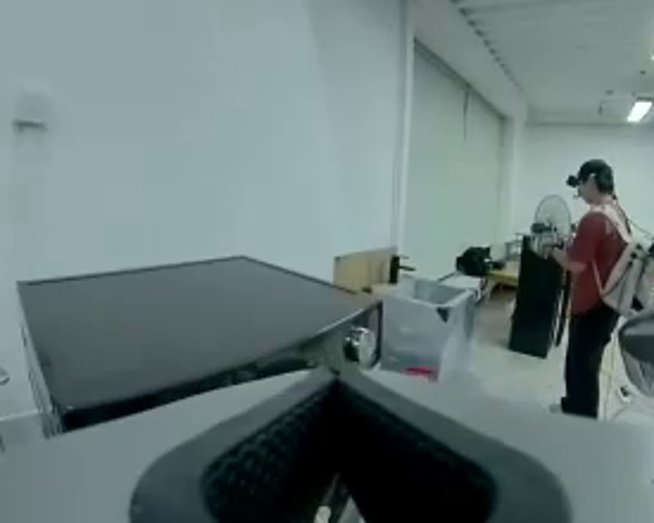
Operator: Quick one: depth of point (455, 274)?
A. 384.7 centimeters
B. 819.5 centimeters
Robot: A. 384.7 centimeters
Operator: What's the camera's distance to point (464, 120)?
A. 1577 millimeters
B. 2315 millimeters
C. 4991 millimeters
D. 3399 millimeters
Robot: D. 3399 millimeters
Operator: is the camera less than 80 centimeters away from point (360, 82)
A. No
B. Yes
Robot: A. No
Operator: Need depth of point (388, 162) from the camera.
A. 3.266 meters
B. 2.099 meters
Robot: B. 2.099 meters
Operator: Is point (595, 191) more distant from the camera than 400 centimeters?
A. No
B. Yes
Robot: A. No
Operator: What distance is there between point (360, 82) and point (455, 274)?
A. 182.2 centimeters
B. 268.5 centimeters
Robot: B. 268.5 centimeters
